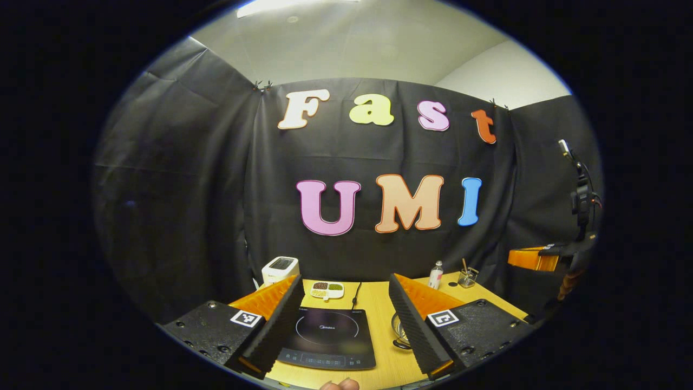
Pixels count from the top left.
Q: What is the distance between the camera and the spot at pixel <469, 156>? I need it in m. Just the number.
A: 0.754
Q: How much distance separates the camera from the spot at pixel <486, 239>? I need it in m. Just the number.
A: 0.767
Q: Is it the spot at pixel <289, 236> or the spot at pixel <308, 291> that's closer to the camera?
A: spot at pixel <308, 291>
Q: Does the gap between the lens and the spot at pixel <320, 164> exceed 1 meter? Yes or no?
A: no
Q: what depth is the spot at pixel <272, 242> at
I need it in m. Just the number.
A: 0.824
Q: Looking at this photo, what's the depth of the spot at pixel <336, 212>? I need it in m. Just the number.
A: 0.800
